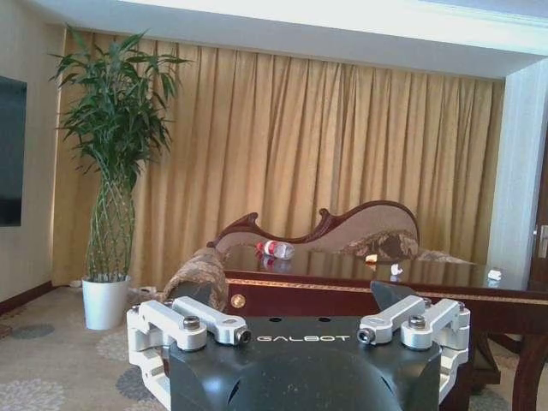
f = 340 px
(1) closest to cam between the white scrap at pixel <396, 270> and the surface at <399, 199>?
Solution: It's the white scrap at pixel <396, 270>.
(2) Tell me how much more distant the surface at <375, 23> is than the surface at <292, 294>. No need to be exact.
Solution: by 1.3 metres
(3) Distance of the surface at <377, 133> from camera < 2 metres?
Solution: No.
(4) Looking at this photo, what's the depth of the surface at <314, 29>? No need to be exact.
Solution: Its depth is about 2.4 metres.
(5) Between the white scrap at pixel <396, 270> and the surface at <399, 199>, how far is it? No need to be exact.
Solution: It's about 2.3 metres.
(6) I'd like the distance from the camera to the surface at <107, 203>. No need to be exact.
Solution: The camera is 2.4 metres from the surface at <107, 203>.
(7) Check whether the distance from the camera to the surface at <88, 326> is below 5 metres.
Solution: Yes.
